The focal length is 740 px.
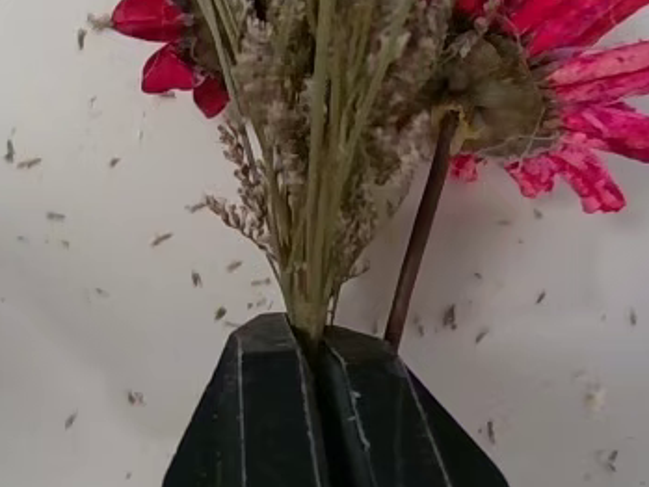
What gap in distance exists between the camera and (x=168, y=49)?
0.104m

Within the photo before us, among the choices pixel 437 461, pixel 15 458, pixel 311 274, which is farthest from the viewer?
pixel 15 458

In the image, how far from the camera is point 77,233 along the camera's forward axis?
0.441ft

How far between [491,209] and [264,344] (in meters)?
0.068

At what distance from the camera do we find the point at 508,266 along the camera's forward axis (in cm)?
13.8

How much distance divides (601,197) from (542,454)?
46 millimetres

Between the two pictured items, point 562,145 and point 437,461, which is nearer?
point 437,461

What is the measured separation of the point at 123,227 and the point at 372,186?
0.061 metres

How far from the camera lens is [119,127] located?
0.453ft

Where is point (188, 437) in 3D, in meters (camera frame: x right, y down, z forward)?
(-0.013, 0.019, 0.071)

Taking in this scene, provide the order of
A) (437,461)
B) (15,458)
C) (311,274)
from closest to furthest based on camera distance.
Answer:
(437,461)
(311,274)
(15,458)

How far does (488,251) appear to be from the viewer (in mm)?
137

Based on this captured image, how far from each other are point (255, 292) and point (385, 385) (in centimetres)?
6.0

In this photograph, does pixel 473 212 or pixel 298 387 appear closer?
pixel 298 387

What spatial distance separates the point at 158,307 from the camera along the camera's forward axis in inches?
5.24

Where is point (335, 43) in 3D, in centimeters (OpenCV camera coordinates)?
(0.1, -2.2, 8.4)

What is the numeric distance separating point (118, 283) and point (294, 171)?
0.059 metres

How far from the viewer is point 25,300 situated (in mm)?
131

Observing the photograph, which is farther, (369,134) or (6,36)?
(6,36)

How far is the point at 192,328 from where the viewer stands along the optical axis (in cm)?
13.3

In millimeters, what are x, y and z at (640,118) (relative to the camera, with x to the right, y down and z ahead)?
(48, -19, 118)

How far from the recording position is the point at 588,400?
0.136 metres

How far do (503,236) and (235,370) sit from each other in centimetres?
7.5
